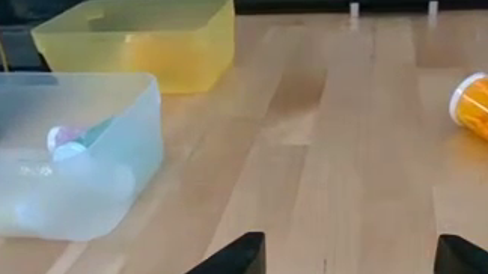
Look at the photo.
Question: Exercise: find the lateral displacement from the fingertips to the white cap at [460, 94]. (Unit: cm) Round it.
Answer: The left/right gap between the gripper fingers and the white cap at [460, 94] measures 11 cm to the right.

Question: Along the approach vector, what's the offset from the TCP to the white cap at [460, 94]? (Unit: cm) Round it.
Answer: Counting only the direction the gripper points, the white cap at [460, 94] is ahead of the jaw tips by 29 cm.

